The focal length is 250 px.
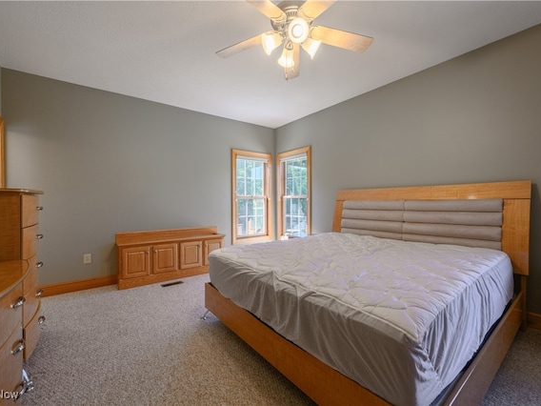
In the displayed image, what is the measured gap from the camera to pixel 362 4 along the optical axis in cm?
191

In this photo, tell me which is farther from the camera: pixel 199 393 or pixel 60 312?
pixel 60 312

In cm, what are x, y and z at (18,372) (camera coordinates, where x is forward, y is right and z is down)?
(113, -115, 77)

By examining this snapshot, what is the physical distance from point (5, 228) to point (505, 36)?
4322 mm

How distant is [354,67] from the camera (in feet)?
9.36

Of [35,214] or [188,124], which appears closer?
[35,214]

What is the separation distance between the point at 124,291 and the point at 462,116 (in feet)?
14.9

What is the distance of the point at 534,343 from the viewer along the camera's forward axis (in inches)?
80.0

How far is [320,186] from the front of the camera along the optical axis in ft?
14.1

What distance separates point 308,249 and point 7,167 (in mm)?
3537

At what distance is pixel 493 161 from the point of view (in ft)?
8.19

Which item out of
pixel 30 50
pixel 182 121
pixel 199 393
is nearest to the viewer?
pixel 199 393

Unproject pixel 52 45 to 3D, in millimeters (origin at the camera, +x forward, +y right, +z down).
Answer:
(2426, -2137, -1549)

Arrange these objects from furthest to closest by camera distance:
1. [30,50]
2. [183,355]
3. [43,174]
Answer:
[43,174] > [30,50] > [183,355]

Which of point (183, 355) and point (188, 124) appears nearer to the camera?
point (183, 355)

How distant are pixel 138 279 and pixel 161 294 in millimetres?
507

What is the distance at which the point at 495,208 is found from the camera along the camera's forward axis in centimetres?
235

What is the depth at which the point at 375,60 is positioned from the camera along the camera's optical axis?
2.72 meters

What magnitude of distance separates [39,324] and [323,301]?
253cm

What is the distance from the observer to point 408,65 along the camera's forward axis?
284cm

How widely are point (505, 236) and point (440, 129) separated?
4.31 feet

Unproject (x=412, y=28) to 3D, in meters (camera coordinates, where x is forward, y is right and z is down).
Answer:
(2.20, 1.27, -1.56)

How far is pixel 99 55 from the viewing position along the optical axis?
2.61m
